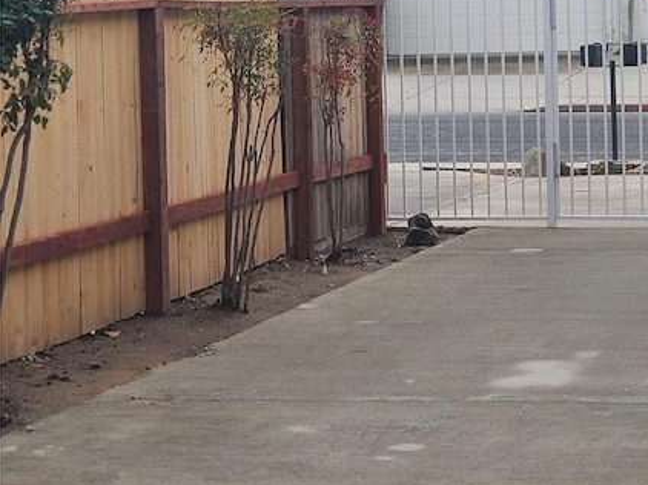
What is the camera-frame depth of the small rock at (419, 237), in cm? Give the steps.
Opposite edges: (404, 239), (438, 239)
Physical size across the line of sight ≈ 24.5 cm
Apparent size = 438 - 404 = 34 px
Focal length ≈ 1600 px
Distance from the camera = focal length × physical size / apparent size = 1600 × 24.5 / 34 = 1152.9 cm
